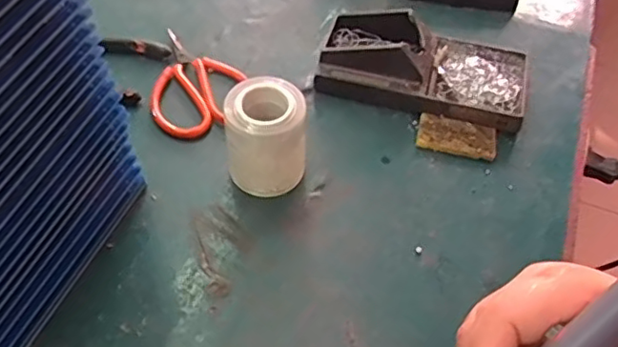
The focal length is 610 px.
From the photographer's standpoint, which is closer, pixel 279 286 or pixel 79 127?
pixel 79 127

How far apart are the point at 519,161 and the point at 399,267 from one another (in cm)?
13.1

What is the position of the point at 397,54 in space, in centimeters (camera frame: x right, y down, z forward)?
(6.6, -8.8, 45.2)

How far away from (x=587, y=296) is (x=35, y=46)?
0.28m

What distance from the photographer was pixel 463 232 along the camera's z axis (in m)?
0.41

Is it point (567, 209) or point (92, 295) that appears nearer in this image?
point (92, 295)

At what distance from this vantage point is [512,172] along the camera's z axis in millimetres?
436

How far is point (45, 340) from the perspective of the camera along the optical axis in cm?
34.9

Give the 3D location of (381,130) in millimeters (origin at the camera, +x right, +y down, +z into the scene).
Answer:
(54, -33, 460)

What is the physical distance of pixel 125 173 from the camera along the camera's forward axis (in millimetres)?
395

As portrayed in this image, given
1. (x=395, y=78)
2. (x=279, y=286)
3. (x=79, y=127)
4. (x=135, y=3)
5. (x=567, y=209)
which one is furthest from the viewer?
(x=135, y=3)

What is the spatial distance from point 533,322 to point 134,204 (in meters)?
0.26

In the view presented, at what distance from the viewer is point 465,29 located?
1.785 ft

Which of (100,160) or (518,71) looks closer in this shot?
(100,160)

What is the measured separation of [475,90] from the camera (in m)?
0.47

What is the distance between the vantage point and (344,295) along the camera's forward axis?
1.218 ft

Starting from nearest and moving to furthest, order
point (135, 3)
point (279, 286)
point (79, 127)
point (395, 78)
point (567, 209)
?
point (79, 127)
point (279, 286)
point (567, 209)
point (395, 78)
point (135, 3)

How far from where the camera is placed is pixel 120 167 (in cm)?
39.0

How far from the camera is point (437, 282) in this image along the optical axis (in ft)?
1.25

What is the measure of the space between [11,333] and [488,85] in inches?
14.41

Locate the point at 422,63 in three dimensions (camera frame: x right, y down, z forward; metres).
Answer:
(0.087, -0.085, 0.466)

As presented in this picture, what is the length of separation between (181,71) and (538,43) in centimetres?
29.8

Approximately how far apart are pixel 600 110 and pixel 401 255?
1430mm
